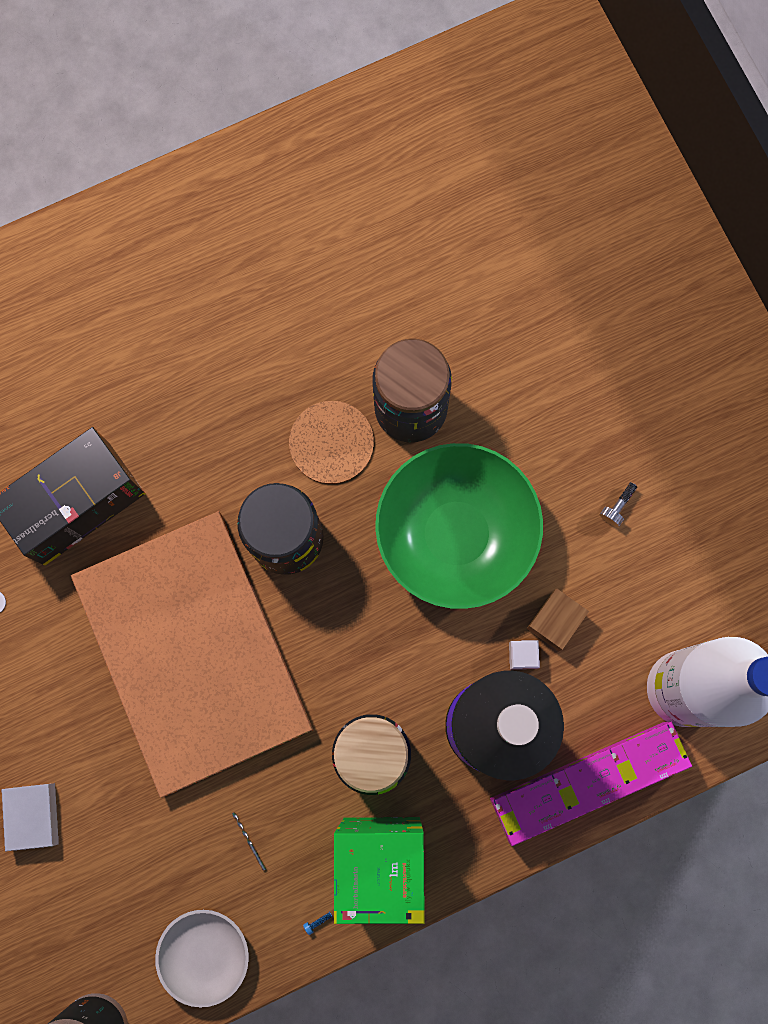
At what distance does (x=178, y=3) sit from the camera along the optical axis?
2.21 m

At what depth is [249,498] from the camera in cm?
118.4

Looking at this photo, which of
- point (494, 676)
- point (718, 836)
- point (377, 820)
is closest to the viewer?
point (494, 676)

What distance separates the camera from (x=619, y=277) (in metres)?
1.34

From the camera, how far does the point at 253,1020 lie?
6.321ft

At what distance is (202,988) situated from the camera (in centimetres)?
121.8

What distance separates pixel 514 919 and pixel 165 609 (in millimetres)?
958

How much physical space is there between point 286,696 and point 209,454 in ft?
0.86

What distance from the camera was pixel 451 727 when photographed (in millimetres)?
1113

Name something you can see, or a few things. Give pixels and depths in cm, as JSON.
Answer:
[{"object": "box", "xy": [590, 782], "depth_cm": 121.5}]

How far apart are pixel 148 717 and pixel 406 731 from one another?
253 mm

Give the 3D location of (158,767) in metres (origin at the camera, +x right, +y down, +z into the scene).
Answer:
(-0.219, 0.248, 1.237)

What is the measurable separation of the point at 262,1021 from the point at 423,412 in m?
1.15

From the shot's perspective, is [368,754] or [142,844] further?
[142,844]

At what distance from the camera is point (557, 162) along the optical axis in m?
1.36

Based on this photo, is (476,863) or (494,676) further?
(476,863)

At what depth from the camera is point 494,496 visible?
1.29 meters

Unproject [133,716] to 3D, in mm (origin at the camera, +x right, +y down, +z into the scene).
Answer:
(-245, 200, 1245)
